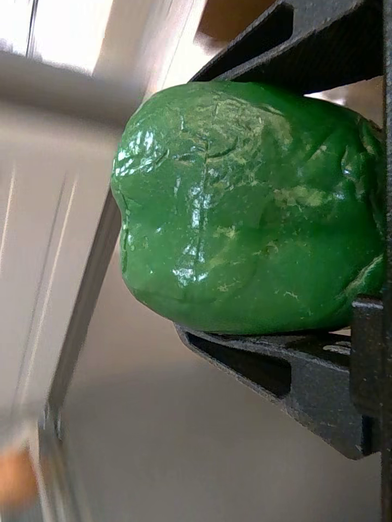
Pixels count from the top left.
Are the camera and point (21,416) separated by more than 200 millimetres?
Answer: yes
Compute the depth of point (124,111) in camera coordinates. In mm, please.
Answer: 324 millimetres
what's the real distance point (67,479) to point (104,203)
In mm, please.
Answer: 339 millimetres
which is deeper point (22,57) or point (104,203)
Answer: point (104,203)
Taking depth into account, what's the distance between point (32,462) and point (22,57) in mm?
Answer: 442 millimetres
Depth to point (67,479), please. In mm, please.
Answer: 438 millimetres
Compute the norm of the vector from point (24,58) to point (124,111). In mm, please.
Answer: 90 millimetres
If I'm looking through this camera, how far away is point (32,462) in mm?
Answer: 431 millimetres
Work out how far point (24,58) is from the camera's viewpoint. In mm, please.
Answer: 284 millimetres
